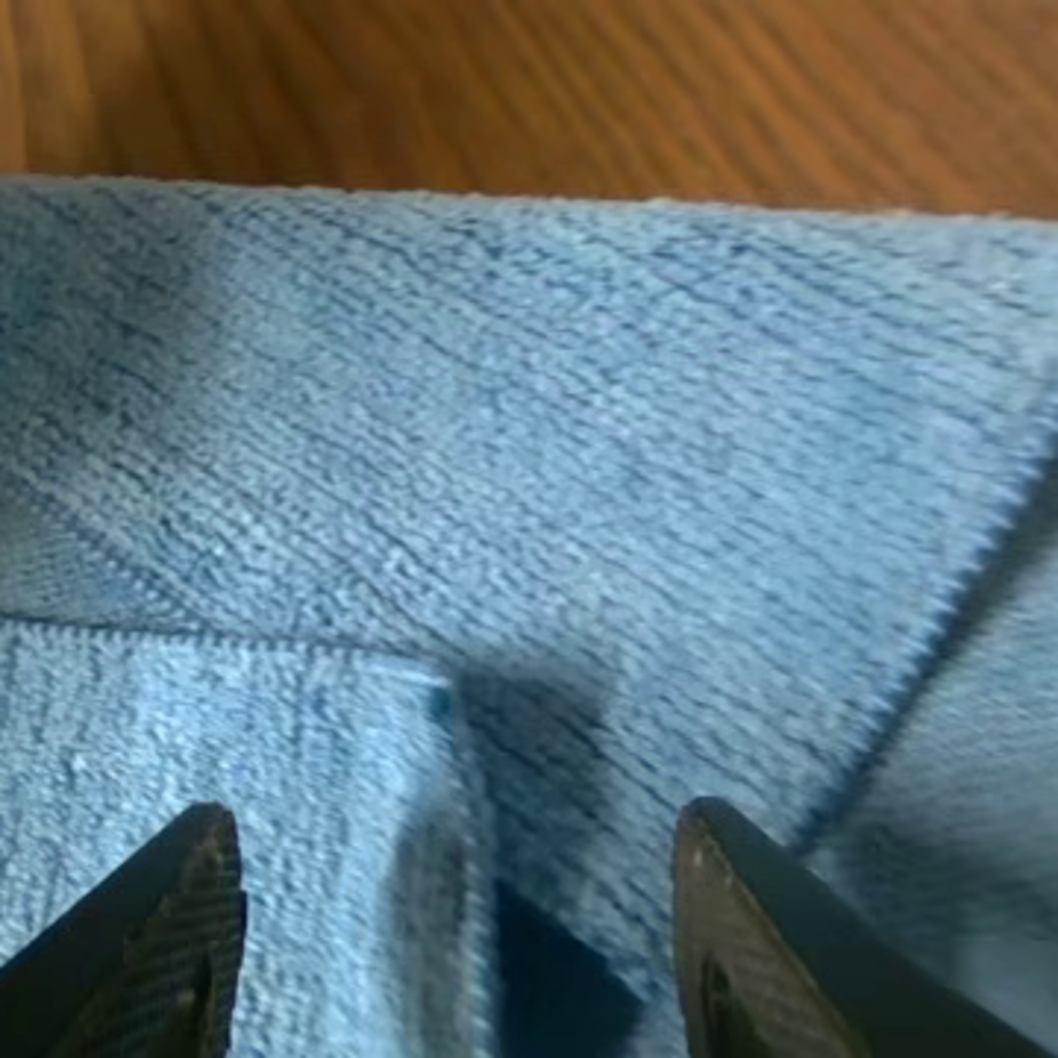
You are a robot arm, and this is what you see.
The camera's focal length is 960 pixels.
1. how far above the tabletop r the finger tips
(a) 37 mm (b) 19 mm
(a) 37 mm
